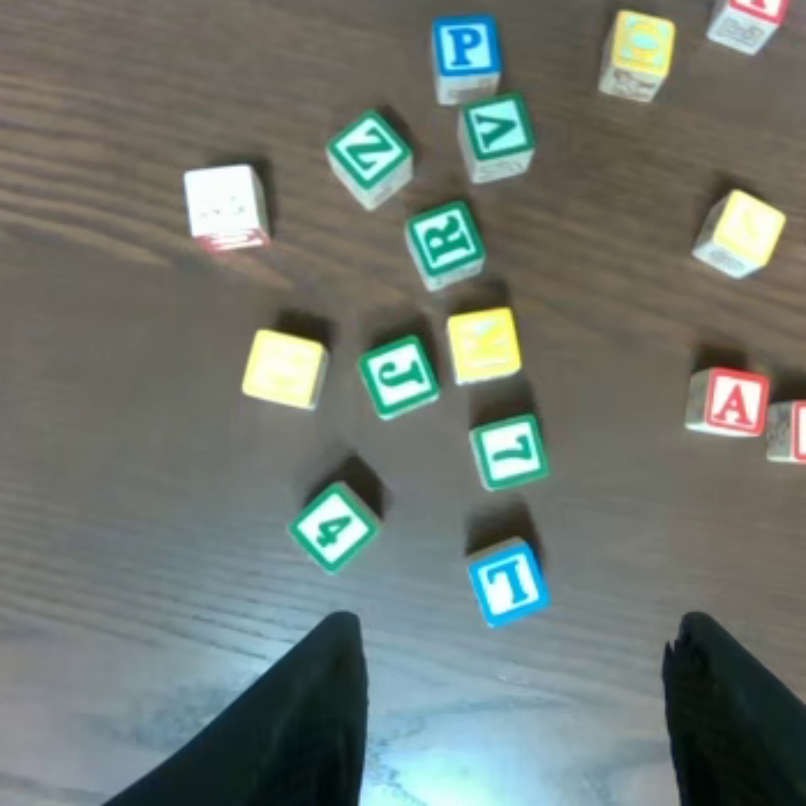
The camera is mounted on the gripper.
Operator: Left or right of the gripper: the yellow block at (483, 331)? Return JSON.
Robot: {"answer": "left"}
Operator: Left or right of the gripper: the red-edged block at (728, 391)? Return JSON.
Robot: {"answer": "right"}
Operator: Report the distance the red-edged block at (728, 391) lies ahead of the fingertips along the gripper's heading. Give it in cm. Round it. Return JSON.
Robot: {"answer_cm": 26}
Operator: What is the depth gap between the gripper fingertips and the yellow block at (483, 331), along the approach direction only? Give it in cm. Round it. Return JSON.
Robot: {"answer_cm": 26}
